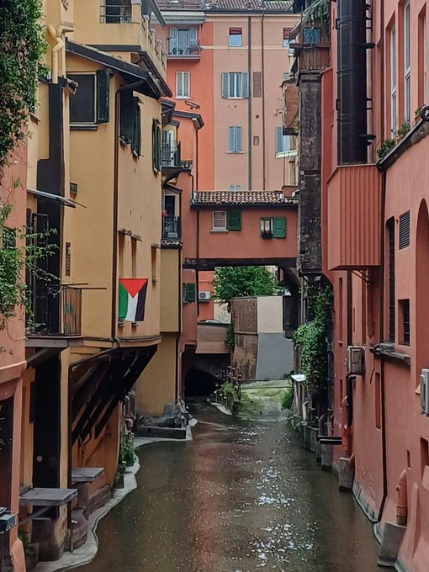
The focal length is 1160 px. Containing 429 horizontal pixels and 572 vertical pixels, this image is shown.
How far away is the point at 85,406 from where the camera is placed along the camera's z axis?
21.4 metres

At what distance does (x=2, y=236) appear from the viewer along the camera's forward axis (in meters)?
11.0

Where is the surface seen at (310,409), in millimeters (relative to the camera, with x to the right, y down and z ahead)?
(2944, 3770, 35960)

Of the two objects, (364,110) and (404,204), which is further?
(364,110)

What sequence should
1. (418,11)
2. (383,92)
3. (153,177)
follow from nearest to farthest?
(418,11) → (383,92) → (153,177)

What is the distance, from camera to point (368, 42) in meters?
23.5

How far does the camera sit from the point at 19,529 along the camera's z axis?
58.2 ft

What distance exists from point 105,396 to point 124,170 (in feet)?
14.9

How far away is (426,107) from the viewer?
1606 centimetres

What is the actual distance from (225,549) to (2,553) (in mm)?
7891

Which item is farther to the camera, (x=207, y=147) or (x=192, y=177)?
(x=207, y=147)

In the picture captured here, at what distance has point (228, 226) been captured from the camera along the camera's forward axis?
44326 mm

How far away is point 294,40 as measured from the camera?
3517cm

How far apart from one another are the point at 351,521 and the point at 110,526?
4.51m

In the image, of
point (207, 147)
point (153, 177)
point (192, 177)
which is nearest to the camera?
point (153, 177)

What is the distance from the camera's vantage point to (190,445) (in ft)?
117

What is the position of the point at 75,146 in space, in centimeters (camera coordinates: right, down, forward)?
(-261, -261, 2159)

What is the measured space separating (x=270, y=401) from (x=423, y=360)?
3479cm

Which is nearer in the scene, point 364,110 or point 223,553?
point 223,553

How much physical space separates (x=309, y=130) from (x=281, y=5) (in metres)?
37.8

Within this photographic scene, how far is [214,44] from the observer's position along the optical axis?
67091 mm

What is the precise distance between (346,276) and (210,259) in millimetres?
17261

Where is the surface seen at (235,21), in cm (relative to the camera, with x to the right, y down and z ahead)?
(121, -1541, 6715)
